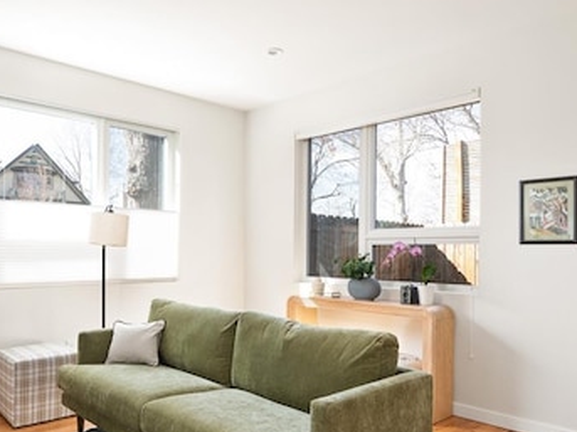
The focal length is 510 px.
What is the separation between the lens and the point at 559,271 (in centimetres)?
339

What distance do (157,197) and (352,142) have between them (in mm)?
1893

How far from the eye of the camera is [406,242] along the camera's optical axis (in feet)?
13.9

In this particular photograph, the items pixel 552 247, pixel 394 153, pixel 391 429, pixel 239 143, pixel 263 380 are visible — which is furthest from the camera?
pixel 239 143

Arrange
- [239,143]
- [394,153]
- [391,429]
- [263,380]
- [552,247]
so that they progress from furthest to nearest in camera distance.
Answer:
[239,143] → [394,153] → [552,247] → [263,380] → [391,429]

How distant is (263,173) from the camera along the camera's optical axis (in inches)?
210

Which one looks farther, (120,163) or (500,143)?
(120,163)

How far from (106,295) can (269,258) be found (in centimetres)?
168

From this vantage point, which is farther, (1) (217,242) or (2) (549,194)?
(1) (217,242)

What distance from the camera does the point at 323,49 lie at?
3.92 metres

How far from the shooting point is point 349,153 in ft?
15.6

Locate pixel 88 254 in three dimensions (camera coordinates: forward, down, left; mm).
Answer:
(4153, 330, 1695)

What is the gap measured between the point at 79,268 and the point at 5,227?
662 mm

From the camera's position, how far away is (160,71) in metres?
4.28

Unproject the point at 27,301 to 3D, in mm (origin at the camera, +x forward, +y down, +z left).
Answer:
(3767, 669, 2032)

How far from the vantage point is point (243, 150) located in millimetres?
5519

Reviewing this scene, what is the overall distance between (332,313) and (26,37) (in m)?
3.16

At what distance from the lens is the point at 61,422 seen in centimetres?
336

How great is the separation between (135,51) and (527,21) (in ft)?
8.90

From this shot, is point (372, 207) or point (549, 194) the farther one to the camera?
point (372, 207)

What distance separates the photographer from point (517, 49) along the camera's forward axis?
3.67 m

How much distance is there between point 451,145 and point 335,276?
1.55 metres

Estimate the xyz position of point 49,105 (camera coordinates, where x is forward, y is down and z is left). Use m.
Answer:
(4.00, -0.88, 1.92)
